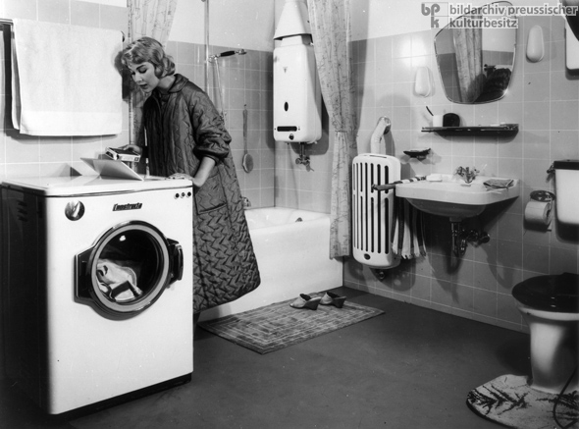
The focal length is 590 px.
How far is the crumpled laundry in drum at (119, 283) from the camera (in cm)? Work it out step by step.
Edges: (96, 277), (137, 277)
Real span: about 16.4 cm
Apparent span = 137 - 96 = 41 px
Distance from the camera = focal length * real span / apparent span = 590 * 16.4 / 41 = 236.0 cm
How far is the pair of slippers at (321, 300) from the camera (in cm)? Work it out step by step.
Edges: (290, 303), (345, 300)
Real span: about 34.7 cm
Apparent span = sqrt((345 - 290)^2 + (303 - 300)^2) = 55 px
Distance from the camera = focal length * real span / apparent span = 590 * 34.7 / 55 = 372.2 cm
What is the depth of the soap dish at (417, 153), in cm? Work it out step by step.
Edges: (403, 153), (431, 150)
Real span: about 16.8 cm
Apparent span = sqrt((431 - 403)^2 + (153 - 150)^2) = 28 px
Distance from the camera = focal length * real span / apparent span = 590 * 16.8 / 28 = 354.0 cm
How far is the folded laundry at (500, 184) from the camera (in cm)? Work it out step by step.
Edges: (482, 183), (514, 183)
Real span: about 16.3 cm
Apparent span = 514 - 482 = 32 px
Distance from the camera = focal length * real span / apparent span = 590 * 16.3 / 32 = 300.5 cm
